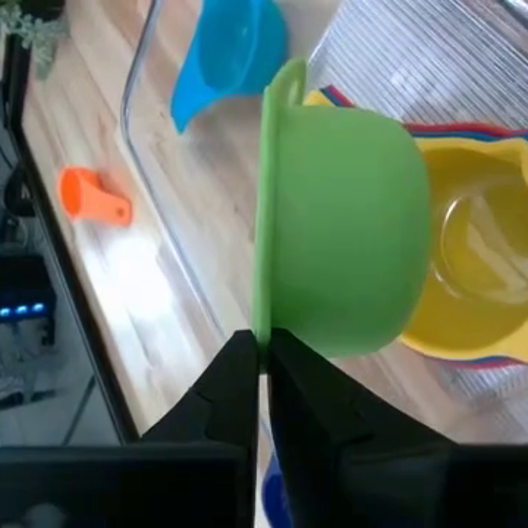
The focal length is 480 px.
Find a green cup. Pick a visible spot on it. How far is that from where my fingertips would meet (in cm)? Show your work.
Where the fingertips would meet: at (261, 352), depth: about 11.0 cm
Green cup: at (345, 200), depth: about 10.3 cm
Ahead = object depth - fingertip depth = 10.3 - 11.0 = -0.7 cm
Right of the fingertips: about 1.8 cm
Down from the fingertips: about -3.4 cm
Total distance = sqrt(ahead^2 + right^2 + down^2) = sqrt((-0.7)^2 + 1.8^2 + (-3.4)^2) = 3.9 cm
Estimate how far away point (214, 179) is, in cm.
38.4
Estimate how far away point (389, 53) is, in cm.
24.5
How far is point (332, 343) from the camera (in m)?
0.11
